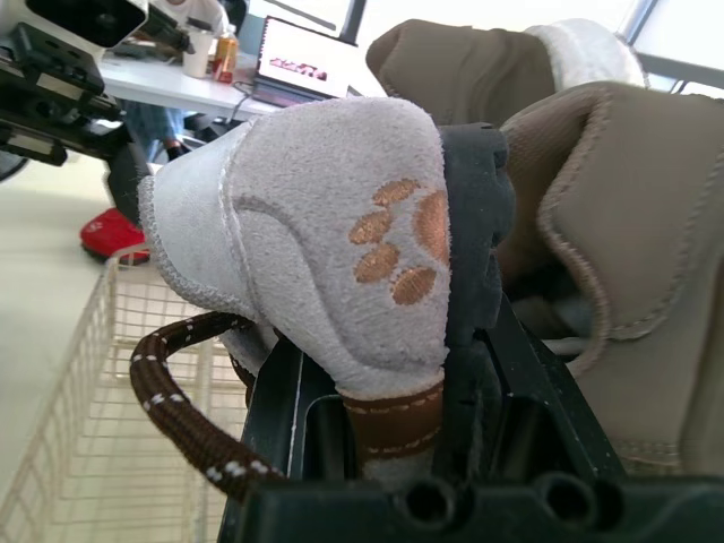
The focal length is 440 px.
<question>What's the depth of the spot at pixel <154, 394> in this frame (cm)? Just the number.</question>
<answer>6</answer>
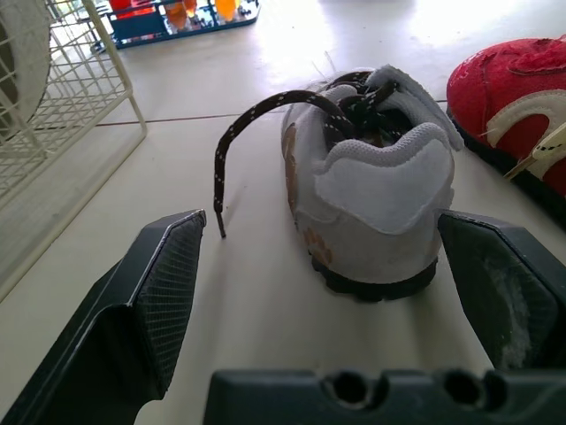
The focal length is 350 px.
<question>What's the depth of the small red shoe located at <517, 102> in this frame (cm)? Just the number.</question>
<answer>15</answer>
